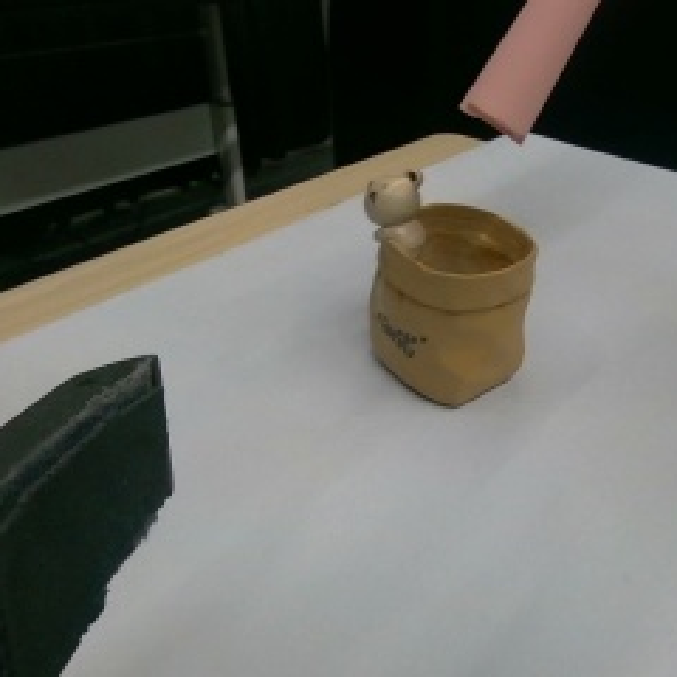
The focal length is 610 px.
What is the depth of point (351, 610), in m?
0.222
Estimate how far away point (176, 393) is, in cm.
31.5
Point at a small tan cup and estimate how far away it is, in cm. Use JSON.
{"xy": [449, 294], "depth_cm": 27.1}
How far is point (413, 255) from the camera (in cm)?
29.2
